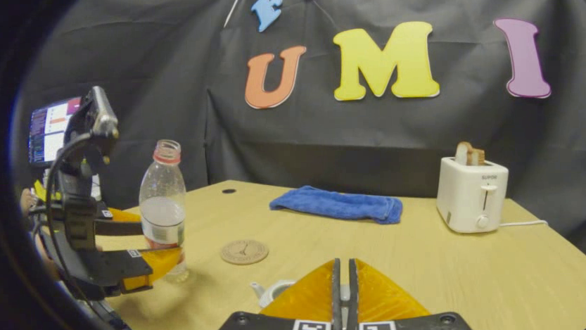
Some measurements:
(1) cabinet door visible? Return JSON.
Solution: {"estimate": false}
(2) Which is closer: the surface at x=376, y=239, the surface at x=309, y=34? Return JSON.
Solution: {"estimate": "surface at x=376, y=239"}
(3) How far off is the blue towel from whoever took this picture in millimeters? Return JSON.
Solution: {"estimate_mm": 579}
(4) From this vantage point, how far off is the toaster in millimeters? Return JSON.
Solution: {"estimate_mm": 329}
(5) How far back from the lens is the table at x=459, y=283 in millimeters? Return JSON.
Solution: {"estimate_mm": 212}
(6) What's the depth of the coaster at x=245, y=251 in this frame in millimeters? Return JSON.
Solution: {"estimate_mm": 386}
